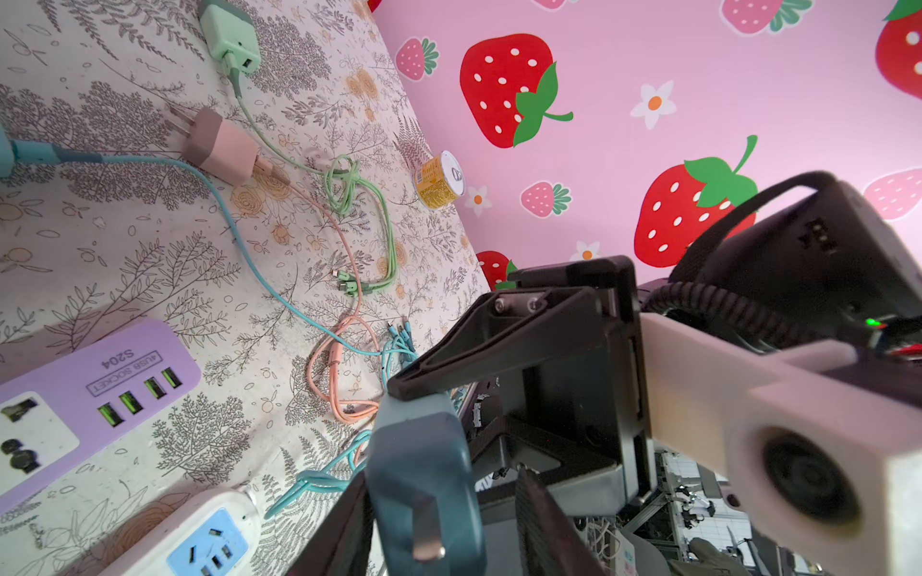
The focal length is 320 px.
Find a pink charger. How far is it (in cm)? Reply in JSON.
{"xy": [220, 147], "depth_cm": 26.8}
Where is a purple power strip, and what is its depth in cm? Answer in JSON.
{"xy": [90, 394], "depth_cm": 17.4}
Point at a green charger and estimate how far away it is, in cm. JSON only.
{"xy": [229, 35], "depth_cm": 30.2}
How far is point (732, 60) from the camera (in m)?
0.469
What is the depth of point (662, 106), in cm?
52.1
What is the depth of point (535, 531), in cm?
7.4
